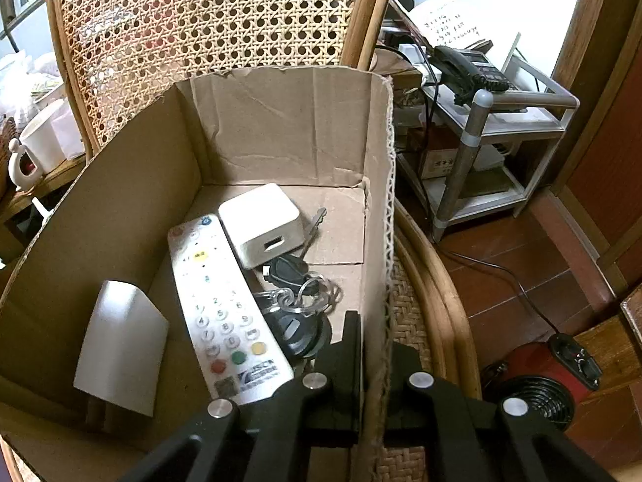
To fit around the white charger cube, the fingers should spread five centimetres.
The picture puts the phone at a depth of forty-eight centimetres.
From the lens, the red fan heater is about forty-one centimetres away.
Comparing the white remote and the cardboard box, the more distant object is the cardboard box.
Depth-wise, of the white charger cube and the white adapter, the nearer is the white adapter.
